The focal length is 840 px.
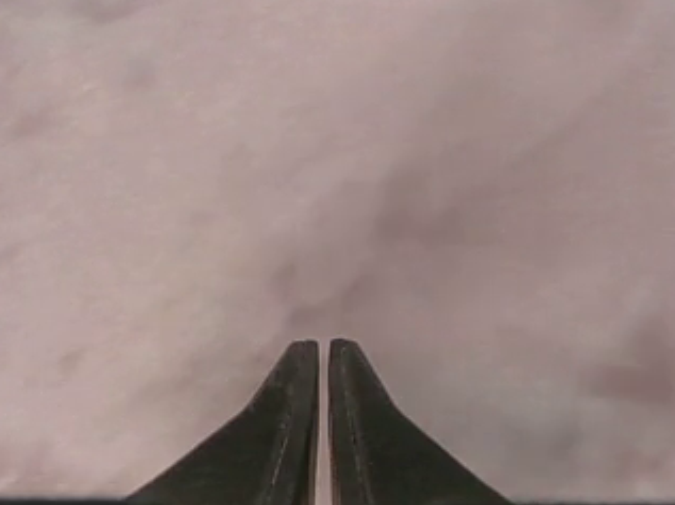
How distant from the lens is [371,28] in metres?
0.16

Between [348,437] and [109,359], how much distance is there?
10.0 cm

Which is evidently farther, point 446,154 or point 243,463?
point 446,154

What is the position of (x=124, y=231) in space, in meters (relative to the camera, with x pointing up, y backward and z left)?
(0.005, -0.177, 0.045)

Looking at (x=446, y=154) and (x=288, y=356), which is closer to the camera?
(x=288, y=356)

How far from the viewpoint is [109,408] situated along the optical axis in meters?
0.19

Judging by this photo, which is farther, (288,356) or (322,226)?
(322,226)

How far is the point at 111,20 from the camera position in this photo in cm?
16.7

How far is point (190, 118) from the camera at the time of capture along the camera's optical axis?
170 millimetres

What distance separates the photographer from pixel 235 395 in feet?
0.60

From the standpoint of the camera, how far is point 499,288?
173 mm

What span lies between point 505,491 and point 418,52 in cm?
9.6

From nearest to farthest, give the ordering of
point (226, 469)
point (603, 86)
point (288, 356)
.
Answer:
point (226, 469)
point (288, 356)
point (603, 86)

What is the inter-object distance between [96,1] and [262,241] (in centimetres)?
5.9

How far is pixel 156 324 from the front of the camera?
18.1 cm

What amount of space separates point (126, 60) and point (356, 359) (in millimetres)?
81

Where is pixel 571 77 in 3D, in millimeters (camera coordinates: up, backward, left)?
(34, -162, -45)

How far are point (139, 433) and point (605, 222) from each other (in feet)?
0.36

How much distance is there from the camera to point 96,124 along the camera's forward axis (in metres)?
0.17

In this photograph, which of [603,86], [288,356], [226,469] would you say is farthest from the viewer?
[603,86]

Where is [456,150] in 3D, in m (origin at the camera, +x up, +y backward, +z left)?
(0.020, -0.167, -0.024)

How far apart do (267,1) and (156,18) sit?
0.02m

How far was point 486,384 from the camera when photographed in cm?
17.8
